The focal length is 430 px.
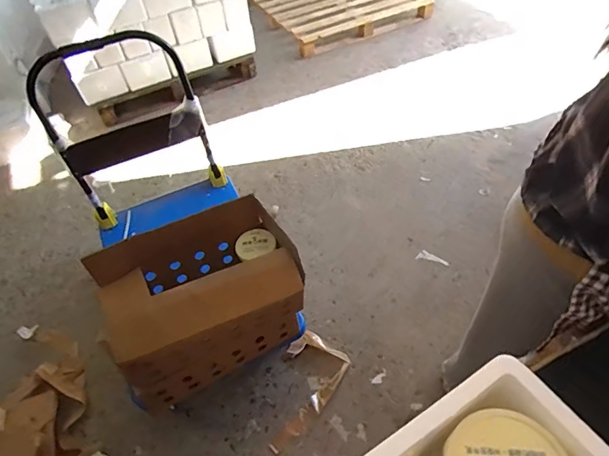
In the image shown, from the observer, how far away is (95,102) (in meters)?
2.426

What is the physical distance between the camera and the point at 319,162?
2.087 metres

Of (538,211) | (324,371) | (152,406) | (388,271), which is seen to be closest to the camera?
(538,211)

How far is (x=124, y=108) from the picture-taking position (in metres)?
2.494

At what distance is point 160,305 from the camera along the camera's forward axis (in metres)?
1.022

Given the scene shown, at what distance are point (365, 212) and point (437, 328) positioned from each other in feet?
1.966

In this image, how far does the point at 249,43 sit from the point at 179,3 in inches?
16.64

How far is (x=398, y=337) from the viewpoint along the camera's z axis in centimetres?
151.6

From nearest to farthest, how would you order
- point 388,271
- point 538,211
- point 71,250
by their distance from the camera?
point 538,211 → point 388,271 → point 71,250

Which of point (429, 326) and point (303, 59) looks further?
point (303, 59)

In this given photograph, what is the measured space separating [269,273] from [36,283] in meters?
1.255

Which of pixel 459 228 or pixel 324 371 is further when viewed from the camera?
pixel 459 228

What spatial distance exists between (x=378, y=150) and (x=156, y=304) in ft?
4.758

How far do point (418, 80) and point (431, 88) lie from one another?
0.302 feet

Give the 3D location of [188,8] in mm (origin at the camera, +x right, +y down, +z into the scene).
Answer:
(-602, -1136, 2221)

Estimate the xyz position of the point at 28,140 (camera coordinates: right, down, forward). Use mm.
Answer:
(-1352, -431, 2103)

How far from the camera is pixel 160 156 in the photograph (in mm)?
2158

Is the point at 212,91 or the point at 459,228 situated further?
the point at 212,91

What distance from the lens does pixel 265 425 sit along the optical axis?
4.534ft

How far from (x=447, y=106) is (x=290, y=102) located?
0.949 m

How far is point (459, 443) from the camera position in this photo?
0.431 m

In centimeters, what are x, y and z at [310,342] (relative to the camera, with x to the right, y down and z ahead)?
(1.9, 40.6, 151.5)

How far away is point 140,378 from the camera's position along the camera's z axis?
108.9cm
